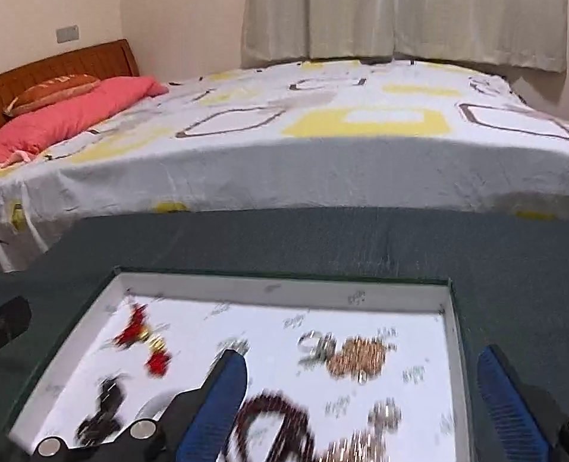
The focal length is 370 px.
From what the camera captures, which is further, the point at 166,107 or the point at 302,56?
the point at 302,56

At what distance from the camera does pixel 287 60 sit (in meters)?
1.789

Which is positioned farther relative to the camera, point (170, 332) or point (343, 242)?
point (343, 242)

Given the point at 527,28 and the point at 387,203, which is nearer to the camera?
the point at 387,203

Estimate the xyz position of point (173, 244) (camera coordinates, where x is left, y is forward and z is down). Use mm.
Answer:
(154, 491, 17)

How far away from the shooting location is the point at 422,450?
0.181 meters

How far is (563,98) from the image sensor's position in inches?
56.63

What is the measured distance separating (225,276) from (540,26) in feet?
6.193

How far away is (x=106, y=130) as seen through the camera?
3.334 ft

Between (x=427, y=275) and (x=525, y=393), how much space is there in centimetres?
28.2

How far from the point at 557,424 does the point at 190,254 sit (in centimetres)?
44.1

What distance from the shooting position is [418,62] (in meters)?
1.559

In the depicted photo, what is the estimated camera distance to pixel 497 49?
138.1 cm

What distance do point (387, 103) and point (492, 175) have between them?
1.067 feet

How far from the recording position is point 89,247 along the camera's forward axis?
51.9cm

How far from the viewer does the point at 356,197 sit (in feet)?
1.659

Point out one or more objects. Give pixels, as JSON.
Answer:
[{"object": "dark beaded bracelet", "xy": [272, 448]}]

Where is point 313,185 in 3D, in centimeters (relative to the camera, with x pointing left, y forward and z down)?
(-4.1, 52.3, -6.5)
